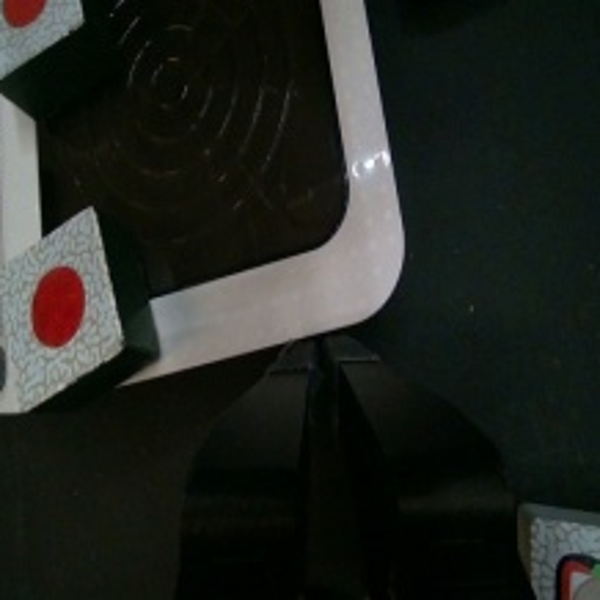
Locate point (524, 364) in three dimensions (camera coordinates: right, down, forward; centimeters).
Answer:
(8.0, 1.7, 15.4)

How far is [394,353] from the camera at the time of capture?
164mm

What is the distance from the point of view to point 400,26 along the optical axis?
0.183 m

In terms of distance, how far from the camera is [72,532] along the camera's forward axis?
18.0 cm

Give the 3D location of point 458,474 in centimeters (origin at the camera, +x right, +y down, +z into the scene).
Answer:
(2.7, 2.2, 7.3)

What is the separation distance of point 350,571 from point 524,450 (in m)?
0.069

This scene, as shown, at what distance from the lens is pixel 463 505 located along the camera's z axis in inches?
2.81

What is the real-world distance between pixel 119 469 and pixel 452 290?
0.476ft

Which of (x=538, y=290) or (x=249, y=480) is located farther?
(x=538, y=290)

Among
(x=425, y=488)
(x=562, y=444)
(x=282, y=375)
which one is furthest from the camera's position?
(x=562, y=444)

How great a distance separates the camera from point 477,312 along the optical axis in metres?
0.160

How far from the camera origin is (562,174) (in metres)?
0.161

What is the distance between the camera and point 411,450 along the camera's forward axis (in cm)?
7.8

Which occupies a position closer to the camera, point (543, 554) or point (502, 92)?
point (543, 554)

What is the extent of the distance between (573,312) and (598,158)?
0.149 ft

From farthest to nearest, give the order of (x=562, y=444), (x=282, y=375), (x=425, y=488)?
(x=562, y=444), (x=282, y=375), (x=425, y=488)

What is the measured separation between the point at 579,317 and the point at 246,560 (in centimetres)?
13.8

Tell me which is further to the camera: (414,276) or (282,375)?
(414,276)

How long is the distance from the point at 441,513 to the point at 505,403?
96 mm

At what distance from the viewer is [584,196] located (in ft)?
0.519

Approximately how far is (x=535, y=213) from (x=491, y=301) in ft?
0.099

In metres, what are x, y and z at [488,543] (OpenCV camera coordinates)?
(0.031, 0.030, 0.072)

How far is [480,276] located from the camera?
162 mm
